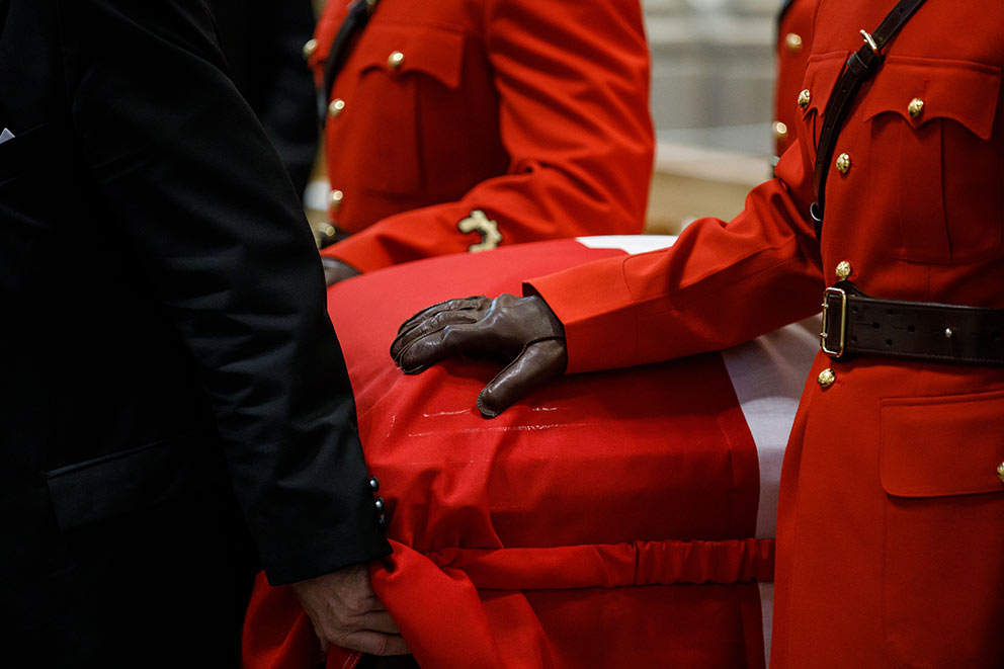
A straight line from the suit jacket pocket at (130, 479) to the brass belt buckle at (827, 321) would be 0.7 m long.
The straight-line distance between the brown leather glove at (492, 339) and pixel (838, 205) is 0.4 m.
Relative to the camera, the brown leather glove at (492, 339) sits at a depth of 1.7 m.
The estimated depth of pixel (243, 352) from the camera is 1.6 m.
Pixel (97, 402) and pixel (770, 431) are 0.7 m apart.
